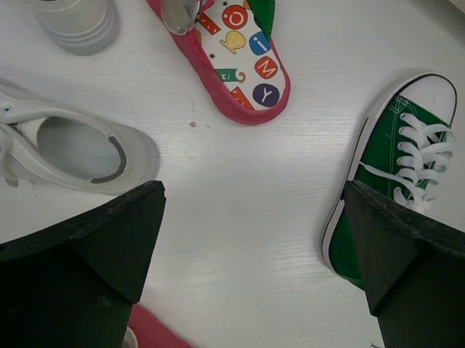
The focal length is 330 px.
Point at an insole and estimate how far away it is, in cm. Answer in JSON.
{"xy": [244, 61], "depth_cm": 33.4}
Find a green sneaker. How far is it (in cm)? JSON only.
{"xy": [402, 153], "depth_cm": 34.5}
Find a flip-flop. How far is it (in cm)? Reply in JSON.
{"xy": [216, 13], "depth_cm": 33.2}
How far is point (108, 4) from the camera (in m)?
0.318
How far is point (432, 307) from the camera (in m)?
0.073
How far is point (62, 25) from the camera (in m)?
0.289
